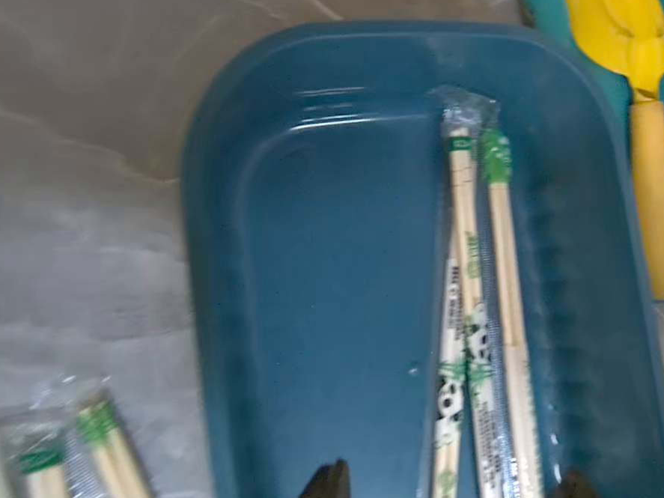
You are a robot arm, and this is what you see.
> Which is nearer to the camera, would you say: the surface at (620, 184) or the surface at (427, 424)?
surface at (620, 184)
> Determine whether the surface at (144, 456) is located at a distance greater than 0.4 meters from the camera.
No
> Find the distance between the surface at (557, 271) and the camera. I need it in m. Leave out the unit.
0.223
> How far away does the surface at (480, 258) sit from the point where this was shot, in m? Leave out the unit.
0.229
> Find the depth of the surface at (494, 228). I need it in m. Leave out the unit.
0.231
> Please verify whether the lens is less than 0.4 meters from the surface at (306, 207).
Yes
